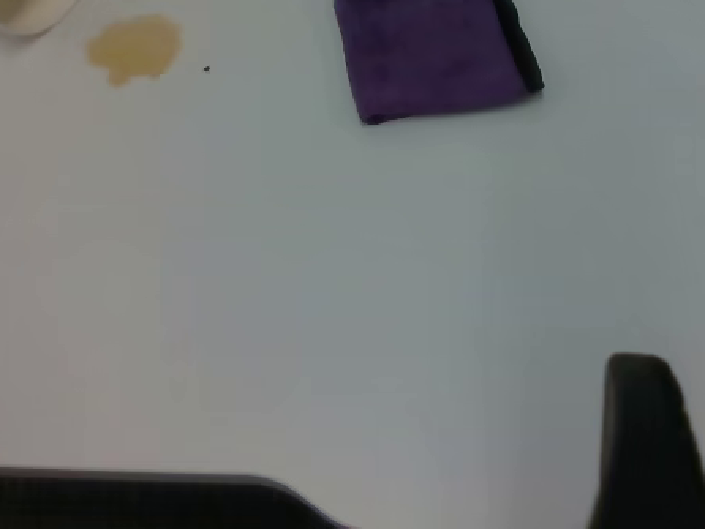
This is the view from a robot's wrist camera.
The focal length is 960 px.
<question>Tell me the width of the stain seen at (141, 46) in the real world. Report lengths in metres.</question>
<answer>0.056 m or so.</answer>
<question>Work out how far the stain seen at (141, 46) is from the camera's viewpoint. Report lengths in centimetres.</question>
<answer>Roughly 59.5 cm.</answer>
